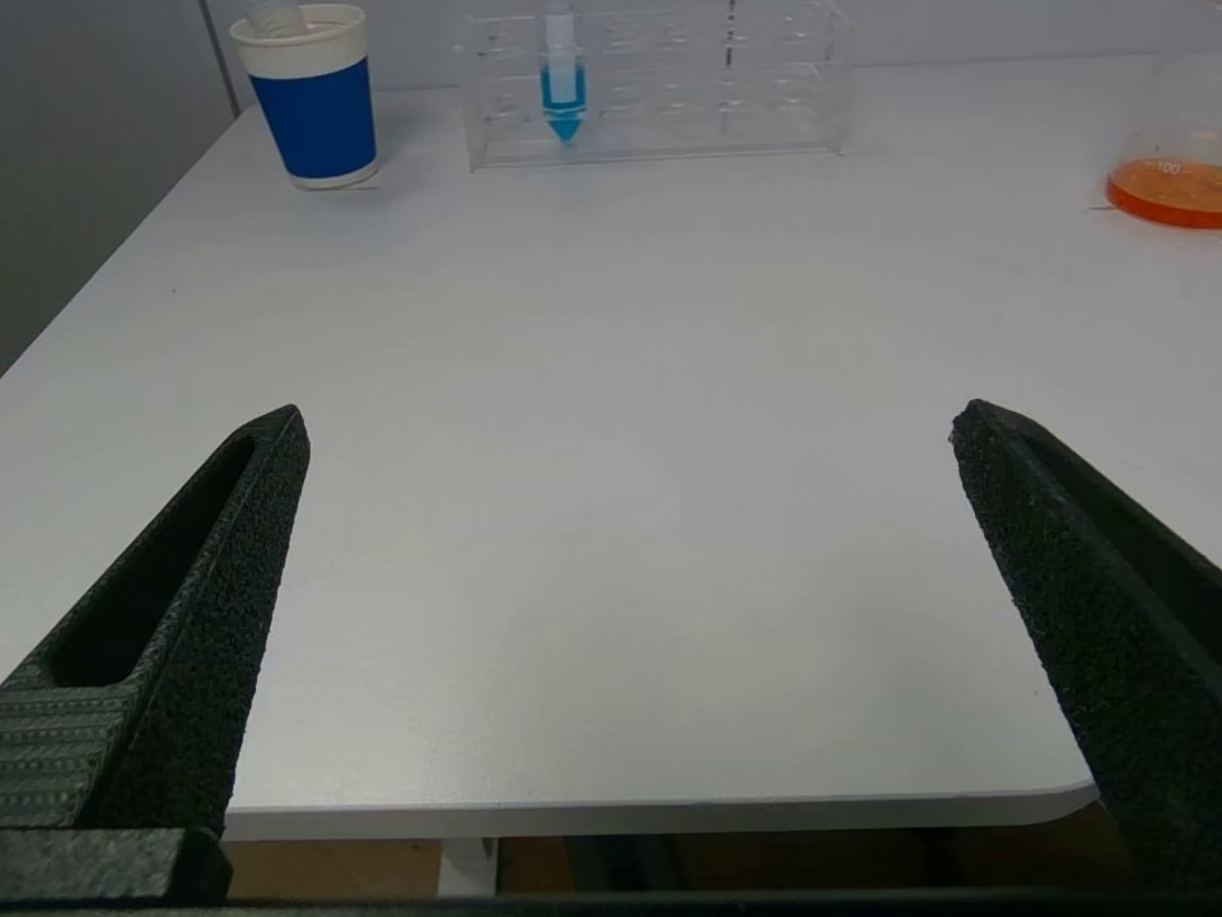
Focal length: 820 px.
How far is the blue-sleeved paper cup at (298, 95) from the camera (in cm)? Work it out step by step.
True size: about 6.6 cm
Endpoints: (258, 99), (371, 89)
Size in the image = sqrt((371 - 258)^2 + (99 - 89)^2) = 113 px
Distance from the camera = focal length * true size / size in the image = 820 * 6.6 / 113 = 47.9 cm
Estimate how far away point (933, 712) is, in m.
0.229
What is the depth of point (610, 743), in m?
0.228
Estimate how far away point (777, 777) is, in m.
0.218
